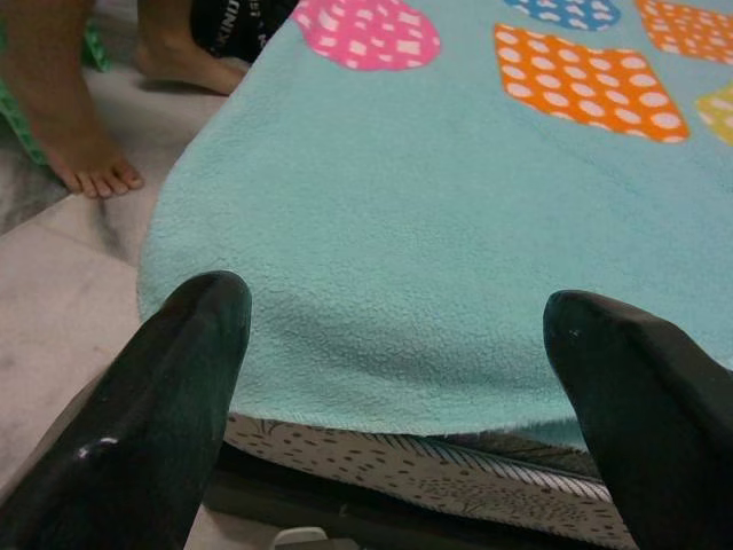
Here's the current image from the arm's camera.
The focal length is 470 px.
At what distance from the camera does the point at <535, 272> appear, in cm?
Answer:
Close to 22.9 cm.
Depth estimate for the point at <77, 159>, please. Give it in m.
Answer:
Close to 0.727 m.
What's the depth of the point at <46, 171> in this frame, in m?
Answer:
The camera is 0.789 m from the point at <46, 171>.
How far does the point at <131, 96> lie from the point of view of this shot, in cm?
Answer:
89.8 cm or so.
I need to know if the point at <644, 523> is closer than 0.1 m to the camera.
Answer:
yes
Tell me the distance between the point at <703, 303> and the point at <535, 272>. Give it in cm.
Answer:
Straight line: 9.0 cm.
